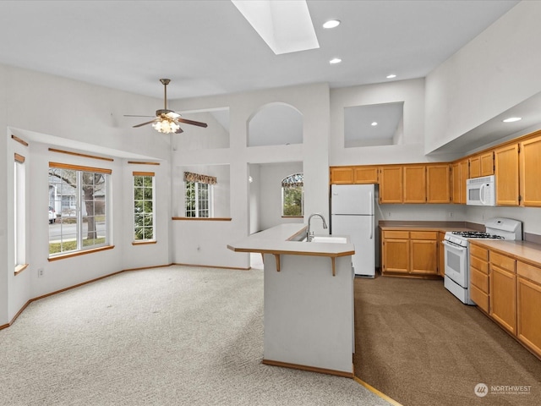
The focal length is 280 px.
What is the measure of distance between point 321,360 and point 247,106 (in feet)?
14.9

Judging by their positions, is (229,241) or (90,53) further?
(229,241)

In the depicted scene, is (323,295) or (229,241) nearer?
(323,295)

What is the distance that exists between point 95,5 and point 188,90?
2.59m

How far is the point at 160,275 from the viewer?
5.20m

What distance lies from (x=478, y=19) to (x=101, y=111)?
5226mm

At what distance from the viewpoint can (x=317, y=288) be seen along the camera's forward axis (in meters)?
2.28

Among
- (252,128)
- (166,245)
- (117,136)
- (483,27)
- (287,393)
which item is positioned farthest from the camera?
(252,128)

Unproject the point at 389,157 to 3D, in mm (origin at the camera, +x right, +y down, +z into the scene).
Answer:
(2175, -828, 5191)

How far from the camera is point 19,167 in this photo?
3.78m

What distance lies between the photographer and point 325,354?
226 centimetres

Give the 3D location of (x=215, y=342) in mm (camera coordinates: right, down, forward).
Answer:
(-532, 1366, 2768)

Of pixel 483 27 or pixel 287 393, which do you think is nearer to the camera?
pixel 287 393

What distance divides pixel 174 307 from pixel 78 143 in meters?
2.83

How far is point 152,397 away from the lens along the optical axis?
6.56 ft

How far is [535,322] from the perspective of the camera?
238 centimetres

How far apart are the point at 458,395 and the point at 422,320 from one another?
128 cm

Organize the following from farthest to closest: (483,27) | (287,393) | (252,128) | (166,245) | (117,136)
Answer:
(252,128), (166,245), (117,136), (483,27), (287,393)

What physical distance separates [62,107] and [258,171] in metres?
7.09

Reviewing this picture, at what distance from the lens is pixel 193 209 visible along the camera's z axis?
7.39 metres

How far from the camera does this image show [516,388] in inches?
81.7

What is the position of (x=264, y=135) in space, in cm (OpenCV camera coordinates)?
(-20, -216, 909)

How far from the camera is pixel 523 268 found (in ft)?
8.36
